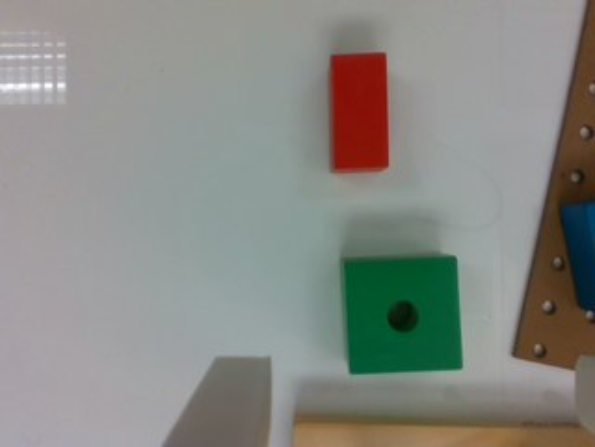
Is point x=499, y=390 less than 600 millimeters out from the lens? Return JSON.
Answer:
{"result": true}
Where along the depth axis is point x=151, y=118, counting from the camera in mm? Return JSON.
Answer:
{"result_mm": 325}
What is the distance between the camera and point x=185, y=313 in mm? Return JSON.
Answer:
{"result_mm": 328}
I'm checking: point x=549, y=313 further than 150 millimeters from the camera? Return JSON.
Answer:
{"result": true}
